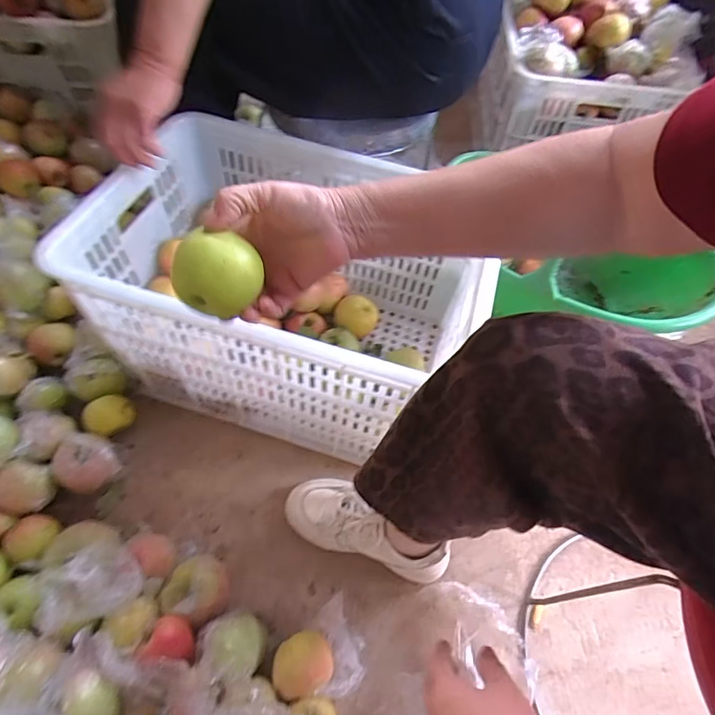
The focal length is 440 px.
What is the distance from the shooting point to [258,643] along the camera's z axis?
52.6cm

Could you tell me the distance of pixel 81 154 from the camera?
905 mm

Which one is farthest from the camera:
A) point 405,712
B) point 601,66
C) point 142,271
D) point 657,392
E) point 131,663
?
point 601,66

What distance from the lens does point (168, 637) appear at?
1.625 ft

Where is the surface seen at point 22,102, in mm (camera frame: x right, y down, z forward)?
(-662, -504, 874)

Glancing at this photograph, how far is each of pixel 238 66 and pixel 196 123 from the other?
101 mm

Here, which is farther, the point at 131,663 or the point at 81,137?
the point at 81,137

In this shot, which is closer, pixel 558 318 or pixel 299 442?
pixel 558 318

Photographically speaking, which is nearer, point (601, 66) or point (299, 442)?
point (299, 442)

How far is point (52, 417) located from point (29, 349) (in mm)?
131

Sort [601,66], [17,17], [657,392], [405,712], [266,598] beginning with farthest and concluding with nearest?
[601,66]
[17,17]
[266,598]
[405,712]
[657,392]

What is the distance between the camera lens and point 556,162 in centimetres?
30.7

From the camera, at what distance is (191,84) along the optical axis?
65.1 cm

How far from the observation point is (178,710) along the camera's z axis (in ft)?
1.597

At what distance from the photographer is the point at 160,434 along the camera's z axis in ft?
2.325

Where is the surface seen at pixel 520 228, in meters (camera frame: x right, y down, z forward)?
(0.122, -0.096, 0.331)

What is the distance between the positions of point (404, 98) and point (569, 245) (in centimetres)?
43.4

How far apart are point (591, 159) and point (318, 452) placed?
0.549 m

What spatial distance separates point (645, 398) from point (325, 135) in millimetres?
571

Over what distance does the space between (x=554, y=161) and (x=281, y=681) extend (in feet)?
1.948

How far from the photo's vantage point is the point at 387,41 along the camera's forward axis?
0.569 metres

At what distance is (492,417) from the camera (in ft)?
1.073

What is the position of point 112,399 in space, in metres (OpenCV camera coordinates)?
(-0.377, 0.065, 0.680)
